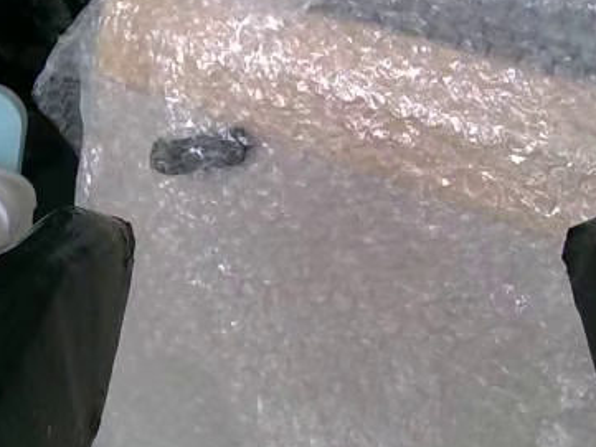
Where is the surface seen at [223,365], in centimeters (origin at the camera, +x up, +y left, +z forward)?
(-6.6, 3.4, 32.0)

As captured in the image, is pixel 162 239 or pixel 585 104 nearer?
pixel 585 104

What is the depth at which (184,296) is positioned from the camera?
0.322 m

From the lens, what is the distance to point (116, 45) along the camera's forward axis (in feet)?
1.021

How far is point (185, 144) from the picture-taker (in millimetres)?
302

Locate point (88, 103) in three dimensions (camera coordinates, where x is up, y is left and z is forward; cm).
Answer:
(5.9, 10.1, 32.5)

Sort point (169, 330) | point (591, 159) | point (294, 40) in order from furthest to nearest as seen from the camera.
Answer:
point (169, 330), point (294, 40), point (591, 159)

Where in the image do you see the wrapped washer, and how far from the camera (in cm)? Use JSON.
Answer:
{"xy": [430, 220], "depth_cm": 25.6}

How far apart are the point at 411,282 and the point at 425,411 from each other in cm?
5.4

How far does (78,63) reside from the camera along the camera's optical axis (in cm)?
32.5

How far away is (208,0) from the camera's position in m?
0.291

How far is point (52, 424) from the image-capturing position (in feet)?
0.238

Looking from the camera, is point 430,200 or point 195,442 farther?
point 195,442

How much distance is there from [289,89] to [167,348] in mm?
145

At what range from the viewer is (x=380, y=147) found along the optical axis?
25.9 centimetres

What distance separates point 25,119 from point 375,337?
1.709ft

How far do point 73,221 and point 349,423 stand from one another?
227 mm

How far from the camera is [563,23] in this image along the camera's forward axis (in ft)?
0.813
